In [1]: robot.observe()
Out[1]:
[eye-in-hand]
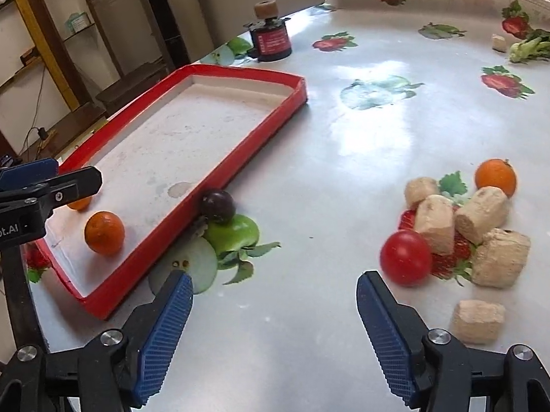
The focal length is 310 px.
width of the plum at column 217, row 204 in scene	3 centimetres.
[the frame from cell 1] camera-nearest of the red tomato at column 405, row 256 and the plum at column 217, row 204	The red tomato.
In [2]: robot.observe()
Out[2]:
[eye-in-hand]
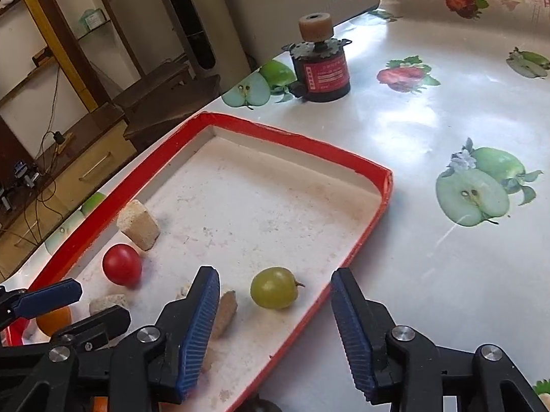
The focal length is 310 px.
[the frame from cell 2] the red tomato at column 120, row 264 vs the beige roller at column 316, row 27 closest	The red tomato.
